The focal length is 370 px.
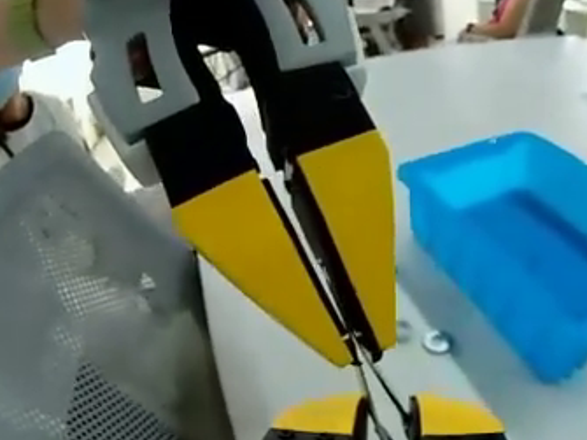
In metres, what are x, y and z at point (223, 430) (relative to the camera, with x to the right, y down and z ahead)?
(-0.048, 0.121, 0.191)

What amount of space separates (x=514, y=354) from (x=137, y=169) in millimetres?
189

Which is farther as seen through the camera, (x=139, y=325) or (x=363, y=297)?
(x=139, y=325)

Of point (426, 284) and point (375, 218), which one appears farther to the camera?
point (426, 284)

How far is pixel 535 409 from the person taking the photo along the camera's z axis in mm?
132

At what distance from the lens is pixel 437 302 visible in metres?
0.20

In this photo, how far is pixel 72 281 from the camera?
0.20 metres

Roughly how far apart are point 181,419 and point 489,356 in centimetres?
17.7

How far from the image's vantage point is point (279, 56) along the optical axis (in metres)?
0.09

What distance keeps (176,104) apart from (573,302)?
8.66 inches

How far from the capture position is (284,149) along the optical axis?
3.23 inches

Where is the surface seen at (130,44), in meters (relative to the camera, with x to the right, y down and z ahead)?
(-0.048, -0.046, 0.087)

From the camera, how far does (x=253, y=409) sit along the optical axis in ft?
0.59

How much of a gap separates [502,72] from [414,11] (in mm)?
2109

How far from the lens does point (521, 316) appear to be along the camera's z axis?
143 millimetres

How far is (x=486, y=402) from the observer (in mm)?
145

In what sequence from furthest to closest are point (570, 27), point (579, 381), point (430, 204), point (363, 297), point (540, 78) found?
point (570, 27)
point (540, 78)
point (430, 204)
point (579, 381)
point (363, 297)

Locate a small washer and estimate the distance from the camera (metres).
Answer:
(437,340), 0.183 metres
